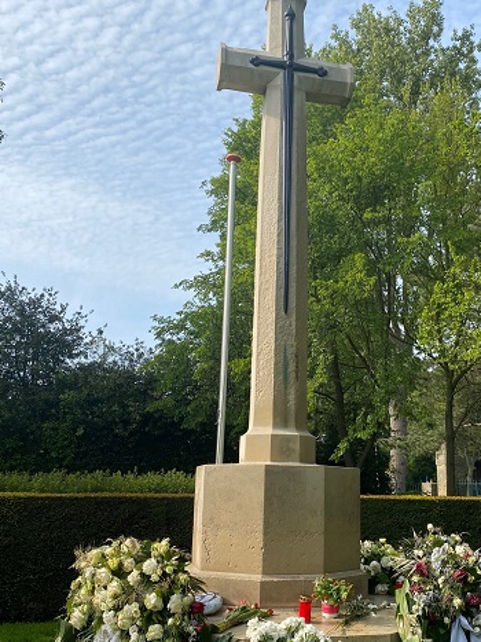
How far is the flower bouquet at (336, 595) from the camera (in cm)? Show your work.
Edges: (332, 577), (332, 618)
Real size ≈ 27.6 cm
Apparent size = 618 − 577 = 41 px
Focal length ≈ 690 px
Depth = focal length × real size / apparent size = 690 × 27.6 / 41 = 464.5 cm
